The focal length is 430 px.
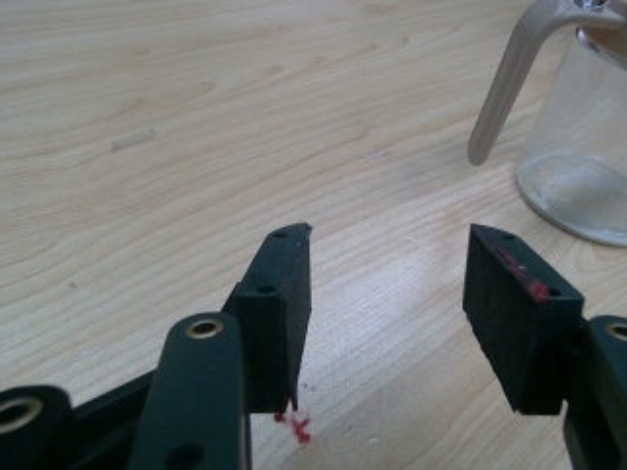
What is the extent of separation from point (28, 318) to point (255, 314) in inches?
4.59

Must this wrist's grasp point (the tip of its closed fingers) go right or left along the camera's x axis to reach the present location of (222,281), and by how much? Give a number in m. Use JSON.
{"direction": "left", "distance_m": 0.053}

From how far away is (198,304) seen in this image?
0.514ft

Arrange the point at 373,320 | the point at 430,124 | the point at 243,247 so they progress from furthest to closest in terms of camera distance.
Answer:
1. the point at 430,124
2. the point at 243,247
3. the point at 373,320

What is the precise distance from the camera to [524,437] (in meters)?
0.124

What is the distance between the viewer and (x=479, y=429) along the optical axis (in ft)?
0.413

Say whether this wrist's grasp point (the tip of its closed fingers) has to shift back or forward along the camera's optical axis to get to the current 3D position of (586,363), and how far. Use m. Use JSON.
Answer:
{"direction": "back", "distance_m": 0.050}

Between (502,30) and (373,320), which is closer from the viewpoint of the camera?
(373,320)

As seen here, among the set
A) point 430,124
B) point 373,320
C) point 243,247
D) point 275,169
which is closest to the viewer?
point 373,320

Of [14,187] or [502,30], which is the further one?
[502,30]

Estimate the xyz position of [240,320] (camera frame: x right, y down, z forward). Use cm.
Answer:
(-1.2, 1.5, 7.5)

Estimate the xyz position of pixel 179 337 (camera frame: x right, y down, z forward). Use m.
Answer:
(-0.021, 0.016, 0.068)

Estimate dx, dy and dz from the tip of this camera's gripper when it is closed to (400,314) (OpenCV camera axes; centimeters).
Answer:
(1.3, 2.2, 4.3)

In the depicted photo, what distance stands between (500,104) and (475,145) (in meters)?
0.022

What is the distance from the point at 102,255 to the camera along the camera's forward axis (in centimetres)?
17.2

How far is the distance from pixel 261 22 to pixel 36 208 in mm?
236

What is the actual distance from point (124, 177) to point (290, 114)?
97 millimetres

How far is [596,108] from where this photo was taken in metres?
0.156

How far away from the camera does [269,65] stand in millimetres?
293

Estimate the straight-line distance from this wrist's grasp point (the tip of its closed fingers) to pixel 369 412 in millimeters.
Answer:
51

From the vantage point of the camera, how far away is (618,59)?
0.141 meters

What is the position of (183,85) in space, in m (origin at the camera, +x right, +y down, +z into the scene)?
(-0.079, -0.092, 0.268)

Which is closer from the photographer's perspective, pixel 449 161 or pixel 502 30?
pixel 449 161

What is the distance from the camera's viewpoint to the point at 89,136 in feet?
0.745

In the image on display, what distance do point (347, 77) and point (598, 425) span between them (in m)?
0.265

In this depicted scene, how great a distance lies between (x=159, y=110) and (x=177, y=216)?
3.56 inches

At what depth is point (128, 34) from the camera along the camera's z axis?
1.041 feet
